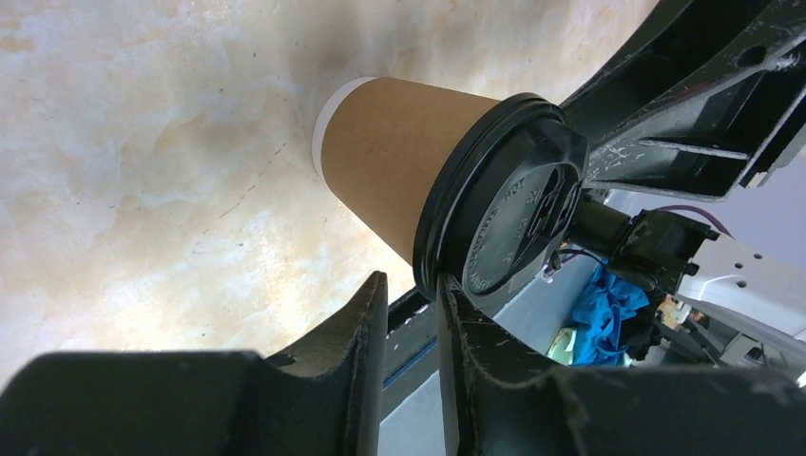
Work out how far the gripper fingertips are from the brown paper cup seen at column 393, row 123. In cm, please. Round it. About 6 centimetres
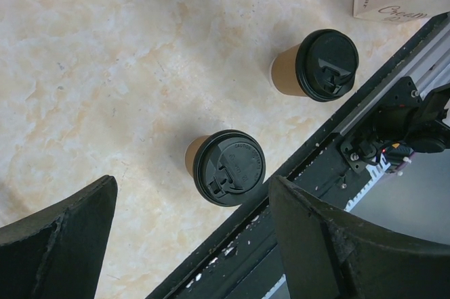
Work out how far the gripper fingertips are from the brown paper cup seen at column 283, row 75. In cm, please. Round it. About 30 centimetres
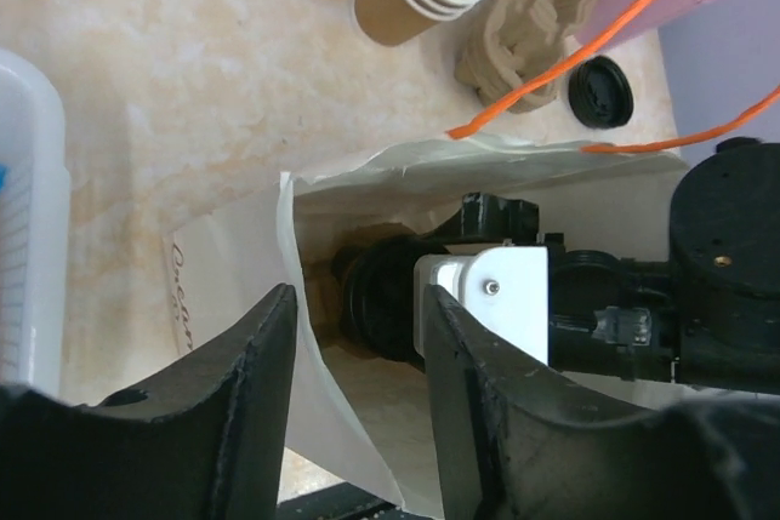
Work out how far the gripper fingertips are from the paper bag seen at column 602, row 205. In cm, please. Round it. About 21 centimetres
